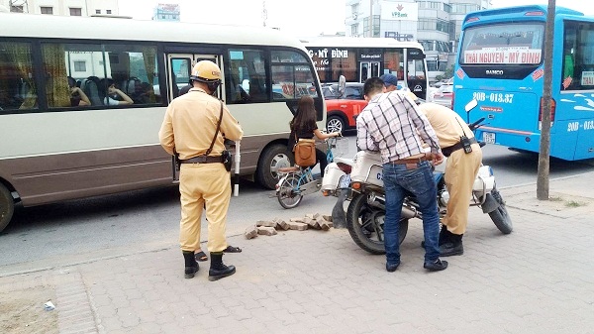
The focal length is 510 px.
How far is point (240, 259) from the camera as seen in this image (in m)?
5.04

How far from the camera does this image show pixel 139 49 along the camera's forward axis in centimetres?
702

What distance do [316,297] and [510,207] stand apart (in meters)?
3.83

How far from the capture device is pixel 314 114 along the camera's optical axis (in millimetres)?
7039

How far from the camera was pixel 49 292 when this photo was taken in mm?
4312

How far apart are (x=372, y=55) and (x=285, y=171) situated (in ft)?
41.4

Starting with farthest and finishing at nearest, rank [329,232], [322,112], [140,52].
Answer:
1. [322,112]
2. [140,52]
3. [329,232]

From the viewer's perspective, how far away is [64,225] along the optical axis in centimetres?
670

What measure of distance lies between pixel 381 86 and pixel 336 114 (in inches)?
423

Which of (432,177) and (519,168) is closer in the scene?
(432,177)

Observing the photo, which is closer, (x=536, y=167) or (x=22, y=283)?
(x=22, y=283)

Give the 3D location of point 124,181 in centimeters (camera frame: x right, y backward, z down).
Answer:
(-236, -698, 20)

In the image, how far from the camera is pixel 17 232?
6.47 metres

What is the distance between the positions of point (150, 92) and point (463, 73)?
640 centimetres

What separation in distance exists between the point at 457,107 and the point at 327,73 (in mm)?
8250

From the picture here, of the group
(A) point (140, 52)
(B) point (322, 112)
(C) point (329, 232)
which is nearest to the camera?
(C) point (329, 232)

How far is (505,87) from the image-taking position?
9438 mm

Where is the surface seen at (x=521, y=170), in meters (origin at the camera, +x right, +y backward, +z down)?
(4.35, -9.91, 0.08)

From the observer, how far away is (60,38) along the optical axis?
6.39 metres

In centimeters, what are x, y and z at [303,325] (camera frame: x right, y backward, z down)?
(5, -362, 112)

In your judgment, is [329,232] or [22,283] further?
[329,232]

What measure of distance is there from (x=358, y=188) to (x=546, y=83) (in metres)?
3.69

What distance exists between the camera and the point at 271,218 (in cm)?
678
